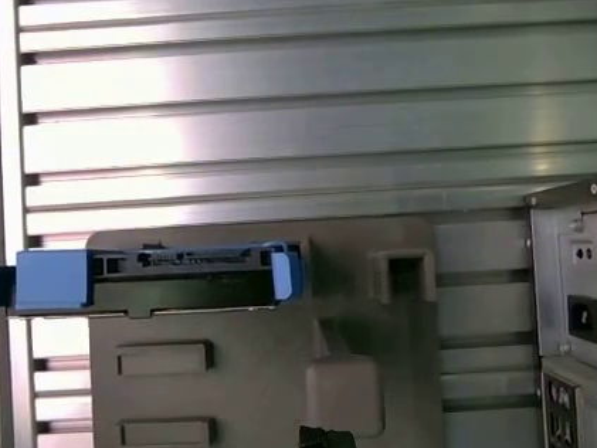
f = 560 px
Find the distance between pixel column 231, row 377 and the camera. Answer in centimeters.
34.7 cm or so.
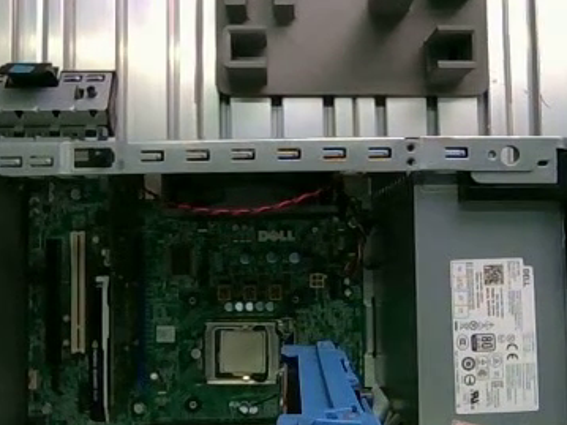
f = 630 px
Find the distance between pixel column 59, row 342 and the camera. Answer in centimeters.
44.6 cm or so.
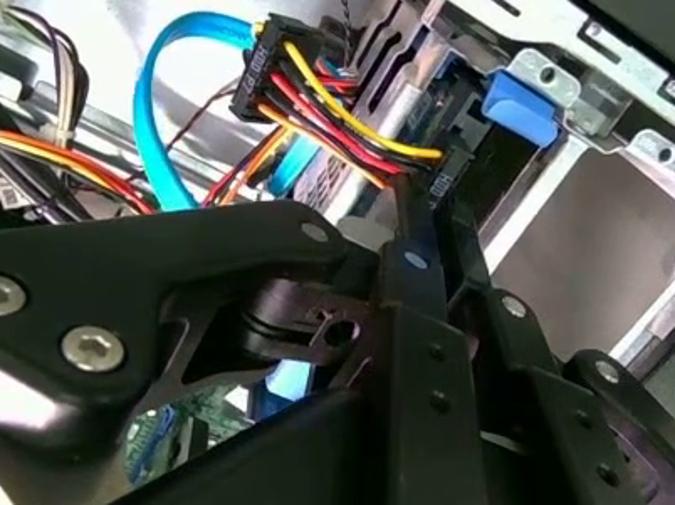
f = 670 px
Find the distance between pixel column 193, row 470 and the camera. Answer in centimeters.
7.0 cm or so.
